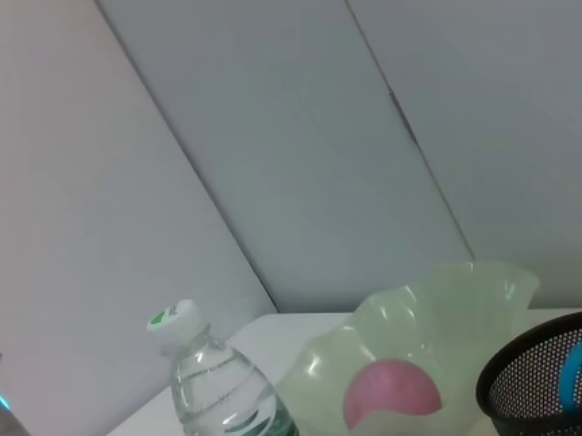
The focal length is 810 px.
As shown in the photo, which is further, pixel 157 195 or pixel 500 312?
pixel 157 195

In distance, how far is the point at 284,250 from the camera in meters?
0.938

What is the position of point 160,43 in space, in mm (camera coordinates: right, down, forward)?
(-137, -183, 885)

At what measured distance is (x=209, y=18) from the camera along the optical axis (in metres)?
0.791

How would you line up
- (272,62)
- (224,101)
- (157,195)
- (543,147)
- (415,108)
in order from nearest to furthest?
(543,147), (415,108), (272,62), (224,101), (157,195)

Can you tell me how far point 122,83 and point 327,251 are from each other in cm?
30.4

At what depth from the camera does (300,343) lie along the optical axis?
0.858 metres

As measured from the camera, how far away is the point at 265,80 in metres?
0.779

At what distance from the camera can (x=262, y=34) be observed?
29.28 inches

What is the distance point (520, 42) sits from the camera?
0.537 metres

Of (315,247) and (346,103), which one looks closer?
(346,103)

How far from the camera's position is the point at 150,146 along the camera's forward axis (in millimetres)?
959

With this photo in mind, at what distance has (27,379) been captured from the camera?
2.893 ft

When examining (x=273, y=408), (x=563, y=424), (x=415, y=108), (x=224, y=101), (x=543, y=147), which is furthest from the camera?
(x=224, y=101)

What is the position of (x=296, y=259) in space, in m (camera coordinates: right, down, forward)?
(0.006, 0.048, 0.928)

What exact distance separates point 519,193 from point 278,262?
0.408 metres

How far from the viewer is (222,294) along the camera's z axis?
3.273 ft

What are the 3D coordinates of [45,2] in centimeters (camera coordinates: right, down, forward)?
(-25.9, -22.8, 90.6)

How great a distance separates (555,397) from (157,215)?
2.087ft

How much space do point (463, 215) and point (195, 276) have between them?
1.341 ft

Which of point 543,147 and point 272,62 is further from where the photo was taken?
point 272,62

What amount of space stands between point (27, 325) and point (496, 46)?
22.75 inches

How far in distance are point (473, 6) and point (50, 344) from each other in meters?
0.582
